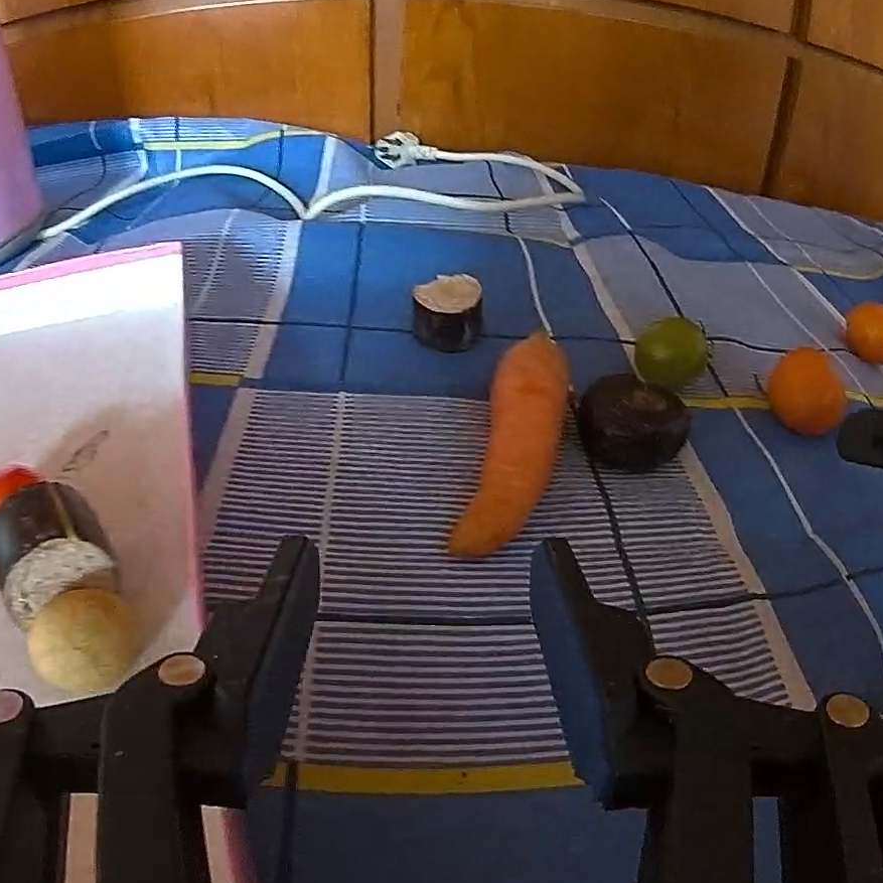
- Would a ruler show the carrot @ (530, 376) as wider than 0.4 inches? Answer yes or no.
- Yes.
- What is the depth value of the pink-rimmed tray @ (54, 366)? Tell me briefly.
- I'd say 9.5 inches.
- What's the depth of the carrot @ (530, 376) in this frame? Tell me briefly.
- I'd estimate 8.7 inches.
